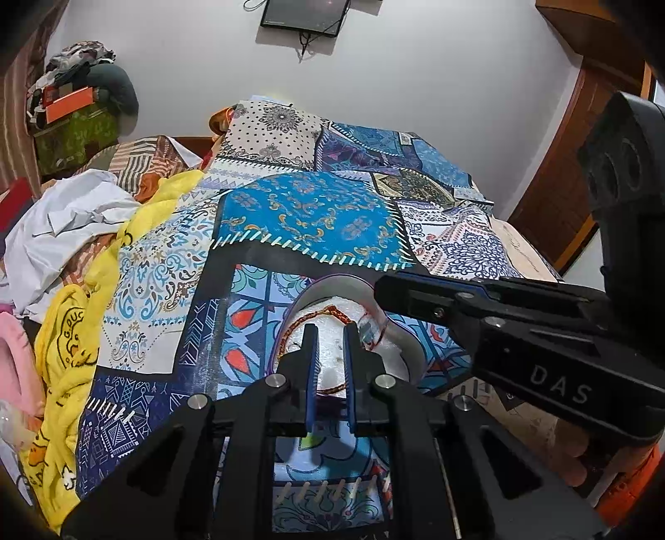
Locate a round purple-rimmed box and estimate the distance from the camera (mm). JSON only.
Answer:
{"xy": [399, 353], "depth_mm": 166}

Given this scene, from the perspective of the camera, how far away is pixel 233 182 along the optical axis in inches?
17.80

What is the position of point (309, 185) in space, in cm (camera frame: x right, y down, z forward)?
(-3.2, -11.3, 33.3)

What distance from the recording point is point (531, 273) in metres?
0.32

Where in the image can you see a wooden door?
(565, 200)

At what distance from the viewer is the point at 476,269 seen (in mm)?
240

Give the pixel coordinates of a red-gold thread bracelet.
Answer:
(299, 328)

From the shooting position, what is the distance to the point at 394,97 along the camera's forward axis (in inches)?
48.80

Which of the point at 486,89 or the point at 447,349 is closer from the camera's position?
the point at 447,349

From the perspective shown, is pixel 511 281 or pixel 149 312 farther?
pixel 149 312

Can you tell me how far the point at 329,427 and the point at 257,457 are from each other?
10.4 cm

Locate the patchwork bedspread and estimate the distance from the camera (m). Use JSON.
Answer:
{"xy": [308, 216], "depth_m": 0.292}

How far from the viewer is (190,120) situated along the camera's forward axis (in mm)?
1135

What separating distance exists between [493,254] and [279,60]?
1.40 meters

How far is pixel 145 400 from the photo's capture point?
0.425ft

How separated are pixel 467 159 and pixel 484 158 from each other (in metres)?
0.16

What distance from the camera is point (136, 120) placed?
1006mm

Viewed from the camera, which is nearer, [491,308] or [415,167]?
[491,308]

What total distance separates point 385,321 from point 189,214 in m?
0.22

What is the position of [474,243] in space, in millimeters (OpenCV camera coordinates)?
(178, -31, 288)

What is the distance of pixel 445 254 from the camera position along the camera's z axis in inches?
11.30
